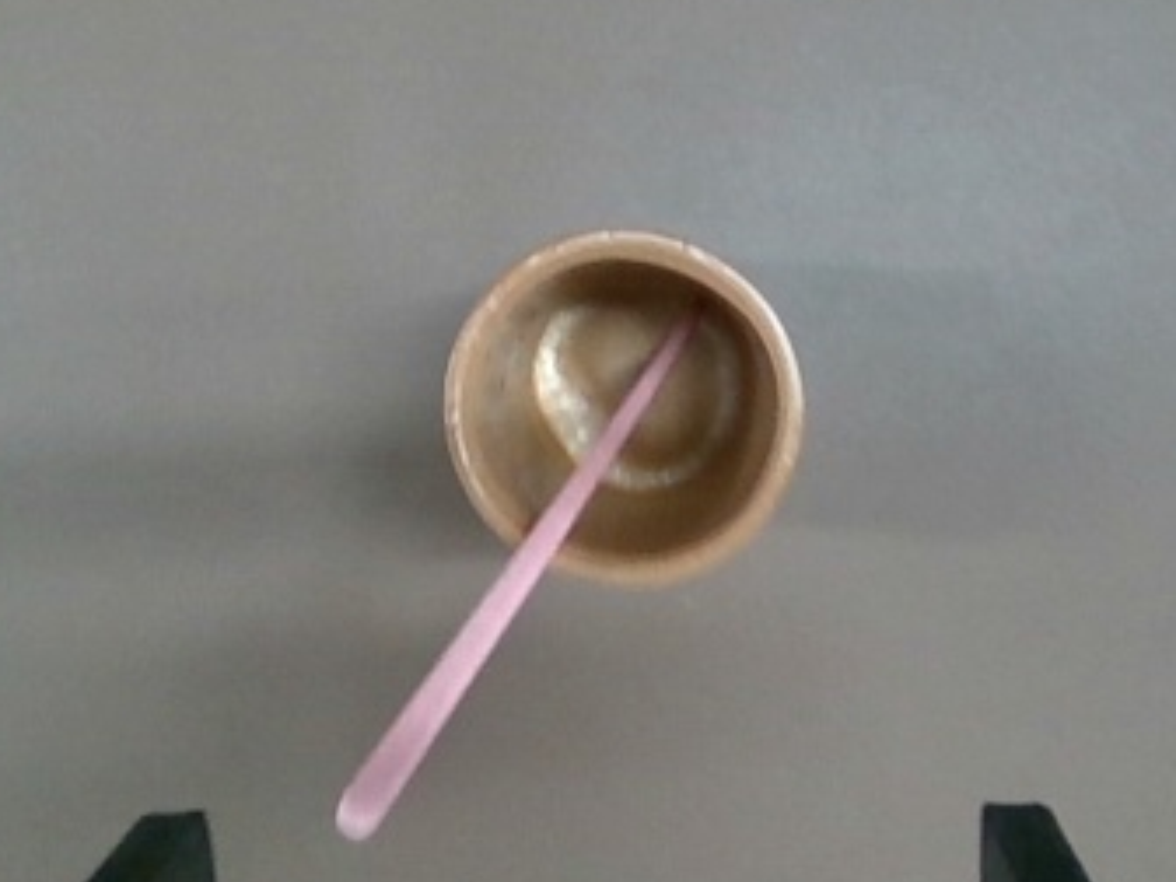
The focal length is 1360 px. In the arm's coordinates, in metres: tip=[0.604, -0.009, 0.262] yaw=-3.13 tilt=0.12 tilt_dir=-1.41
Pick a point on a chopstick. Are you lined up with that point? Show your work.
Chopstick: at (505, 603)
Where the gripper would land: (661, 538)
Gap right in the picture ≈ -0.026 m
Gap up in the picture ≈ 0.010 m (as if seen from straight overhead; perspective puts the point's pixel below the landing spot)
Picture right, in the arm's axes = (cos(yaw), sin(yaw)) = (cos(-3.13), sin(-3.13)) = (-1.000, -0.012)
Picture up, in the arm's axes = (-sin(yaw), cos(yaw)) = (0.012, -1.000)
Move = gap right × picture right + gap up × picture up = -0.026 × (-1.000, -0.012) + 0.010 × (0.012, -1.000) = (0.026, -0.010) m
Target = tip + move = (0.604, -0.009) + (0.026, -0.010) = (0.630, -0.019) m
Distance to move = √(0.026² + (-0.010)²) = 0.028 m
Lined up (within 0.02 m)? 0.028 ≥ 0.02, so no
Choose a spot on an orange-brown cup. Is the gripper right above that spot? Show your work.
Orange-brown cup: at (673, 460)
Where the gripper would land: (661, 538)
Gap right in the picture ≈ 0.004 m
Gap up in the picture ≈ 0.027 m
Picture right, in the arm's axes = (cos(yaw), sin(yaw)) = (cos(-3.13), sin(-3.13)) = (-1.000, -0.012)
Picture up, in the arm's axes = (-sin(yaw), cos(yaw)) = (0.012, -1.000)
Move = gap right × picture right + gap up × picture up = 0.004 × (-1.000, -0.012) + 0.027 × (0.012, -1.000) = (-0.004, -0.027) m
Target = tip + move = (0.604, -0.009) + (-0.004, -0.027) = (0.600, -0.036) m
Distance to move = √((-0.004)² + (-0.027)²) = 0.027 m
Lined up (within 0.02 m)? 0.027 ≥ 0.02, so no
